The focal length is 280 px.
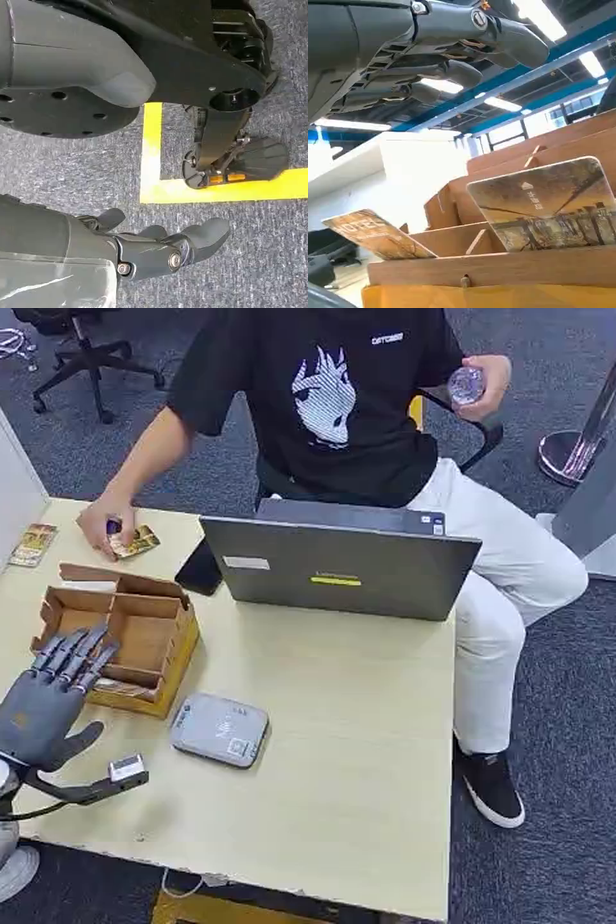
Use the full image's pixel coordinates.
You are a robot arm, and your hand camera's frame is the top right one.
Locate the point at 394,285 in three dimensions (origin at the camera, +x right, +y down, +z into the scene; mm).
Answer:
(-42, 81, 168)

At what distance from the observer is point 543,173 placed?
0.09 m

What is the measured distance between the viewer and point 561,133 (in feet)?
0.75

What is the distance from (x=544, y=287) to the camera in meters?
0.11

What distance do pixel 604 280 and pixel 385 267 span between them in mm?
128

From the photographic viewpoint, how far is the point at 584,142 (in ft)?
0.67

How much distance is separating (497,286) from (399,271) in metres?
0.07

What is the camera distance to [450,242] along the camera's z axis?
175 mm

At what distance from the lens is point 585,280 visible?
0.10m

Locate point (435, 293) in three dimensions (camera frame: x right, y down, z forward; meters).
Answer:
(-0.014, 0.074, 0.144)

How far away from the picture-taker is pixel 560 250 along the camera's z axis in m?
0.10

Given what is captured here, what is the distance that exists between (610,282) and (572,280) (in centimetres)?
1.3

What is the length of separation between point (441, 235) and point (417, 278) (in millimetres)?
31

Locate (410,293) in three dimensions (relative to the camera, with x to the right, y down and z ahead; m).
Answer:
(-0.030, 0.080, 0.156)

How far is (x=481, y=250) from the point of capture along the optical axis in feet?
0.48

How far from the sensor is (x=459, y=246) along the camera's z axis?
172mm

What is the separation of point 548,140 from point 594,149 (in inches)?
1.62
